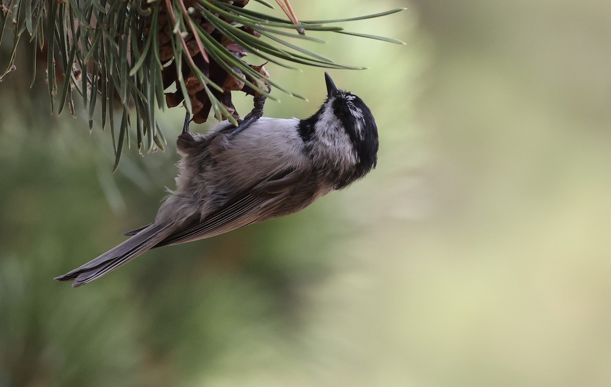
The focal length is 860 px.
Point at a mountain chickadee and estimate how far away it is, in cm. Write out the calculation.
Position in the image: (253, 175)
Opposite edges: (55, 278), (370, 116)
Span in pixels = √((370 - 55)² + (278 - 116)²) = 354 px
Actual span ≈ 12.2 cm
Depth = focal length × actual span / span in pixels = 860 × 12.2 / 354 = 29.6 cm
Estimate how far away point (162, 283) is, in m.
0.295
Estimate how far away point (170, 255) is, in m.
0.302
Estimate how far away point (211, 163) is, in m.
0.295
